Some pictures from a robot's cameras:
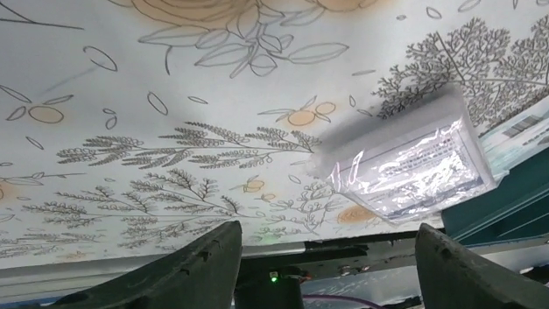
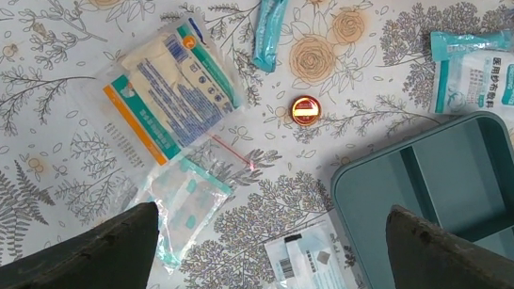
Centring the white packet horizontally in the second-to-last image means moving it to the left.
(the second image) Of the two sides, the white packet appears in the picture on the right.
